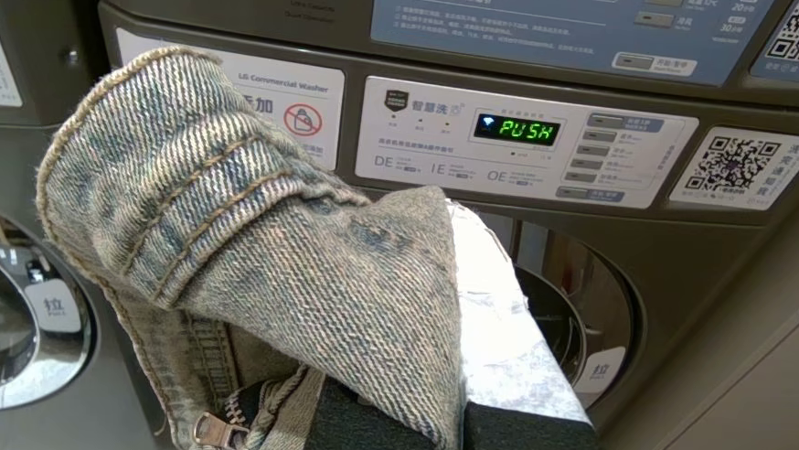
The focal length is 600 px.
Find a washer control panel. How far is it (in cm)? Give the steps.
Location: (517, 140)
Opposite edges: (360, 126), (672, 166)
Span in pixels = √((672 − 360)² + (166 − 126)²) = 315 px
Actual span ≈ 28.2 cm
Depth = focal length × actual span ÷ span in pixels = 600 × 28.2 ÷ 315 = 53.7 cm
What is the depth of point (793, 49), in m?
0.459
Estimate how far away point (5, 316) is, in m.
0.780
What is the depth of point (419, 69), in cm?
47.5
